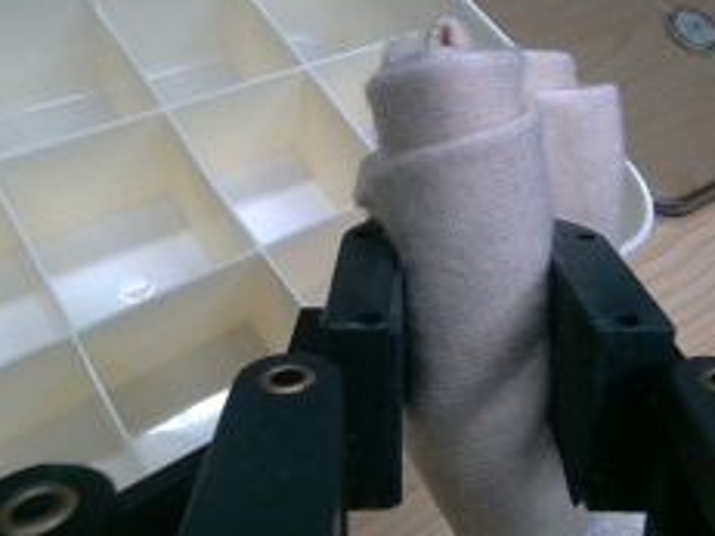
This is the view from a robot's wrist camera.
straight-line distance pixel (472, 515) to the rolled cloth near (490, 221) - 41 mm.
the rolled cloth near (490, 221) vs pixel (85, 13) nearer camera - The rolled cloth near (490, 221).
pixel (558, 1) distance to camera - 397 mm.
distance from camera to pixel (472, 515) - 94 mm.
